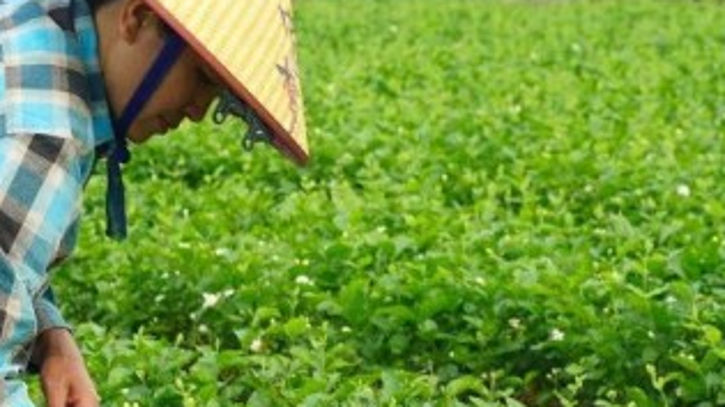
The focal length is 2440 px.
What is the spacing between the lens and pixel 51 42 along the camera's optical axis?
11.4 feet

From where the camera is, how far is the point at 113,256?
7.22m

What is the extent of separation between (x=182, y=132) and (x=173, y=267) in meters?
3.71

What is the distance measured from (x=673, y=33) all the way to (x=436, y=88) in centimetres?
531

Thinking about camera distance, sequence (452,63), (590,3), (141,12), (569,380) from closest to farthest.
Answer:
(141,12)
(569,380)
(452,63)
(590,3)

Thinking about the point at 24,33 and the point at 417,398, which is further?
the point at 417,398

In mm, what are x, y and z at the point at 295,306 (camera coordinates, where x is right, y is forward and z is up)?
(-177, 6456, -274)

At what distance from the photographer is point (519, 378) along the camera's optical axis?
233 inches

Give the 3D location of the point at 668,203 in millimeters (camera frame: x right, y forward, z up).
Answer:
(997, 8019, -1)

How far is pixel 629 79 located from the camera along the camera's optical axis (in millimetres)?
13773

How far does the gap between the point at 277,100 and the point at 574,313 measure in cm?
262

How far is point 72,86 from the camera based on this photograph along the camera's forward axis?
347 cm

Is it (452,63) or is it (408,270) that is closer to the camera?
(408,270)

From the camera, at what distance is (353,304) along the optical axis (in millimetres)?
6328

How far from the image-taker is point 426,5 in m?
24.7

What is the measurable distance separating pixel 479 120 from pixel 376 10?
13.7 metres

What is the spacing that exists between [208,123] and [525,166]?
194 centimetres

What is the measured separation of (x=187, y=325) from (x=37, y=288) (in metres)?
3.41

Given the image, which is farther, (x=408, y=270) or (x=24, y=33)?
(x=408, y=270)

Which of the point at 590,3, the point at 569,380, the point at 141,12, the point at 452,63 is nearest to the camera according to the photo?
the point at 141,12

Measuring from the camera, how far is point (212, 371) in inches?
207

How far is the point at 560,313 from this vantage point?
6.09 meters

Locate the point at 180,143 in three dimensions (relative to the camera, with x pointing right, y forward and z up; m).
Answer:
(-0.77, 10.33, 0.25)
